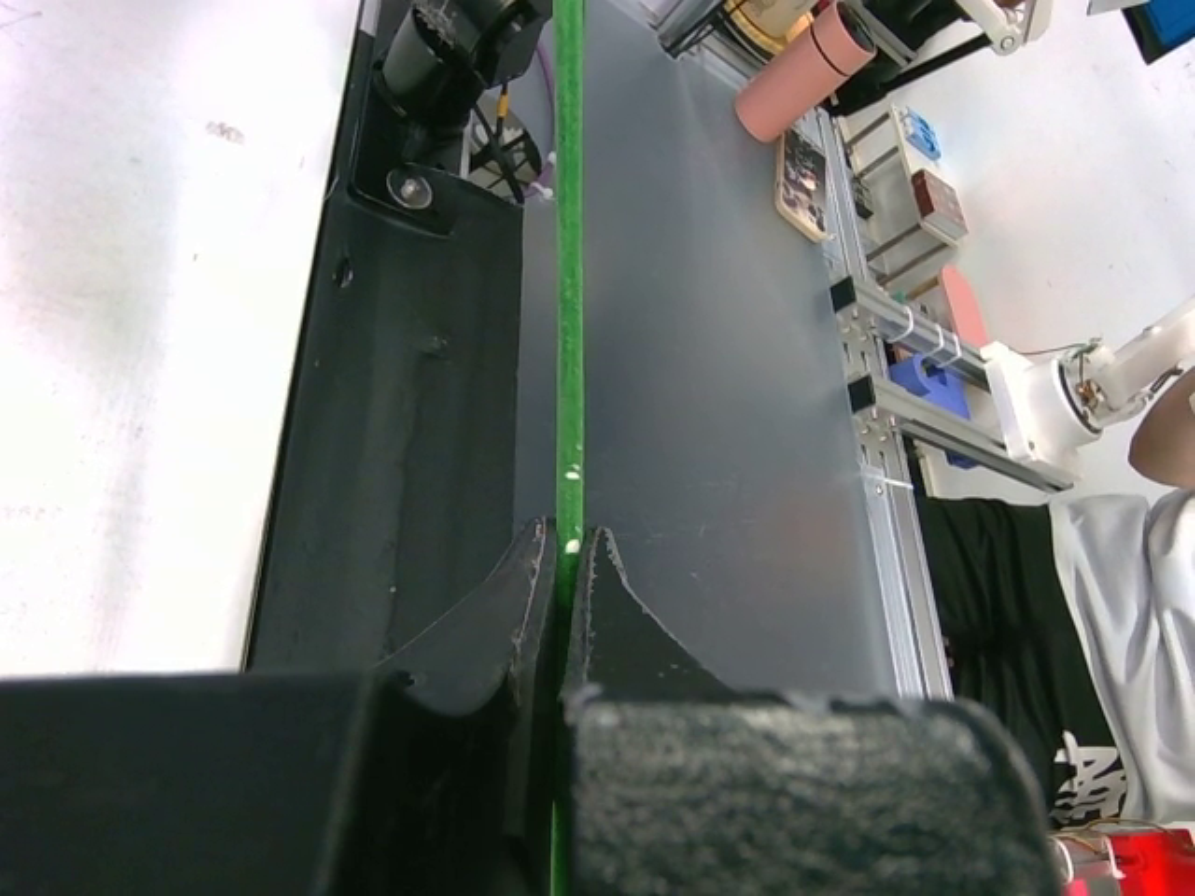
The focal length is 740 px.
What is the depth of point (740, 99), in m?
0.776
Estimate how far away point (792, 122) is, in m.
0.778
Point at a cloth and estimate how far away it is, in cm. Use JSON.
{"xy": [1123, 549], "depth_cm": 84.0}
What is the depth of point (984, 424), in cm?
86.4
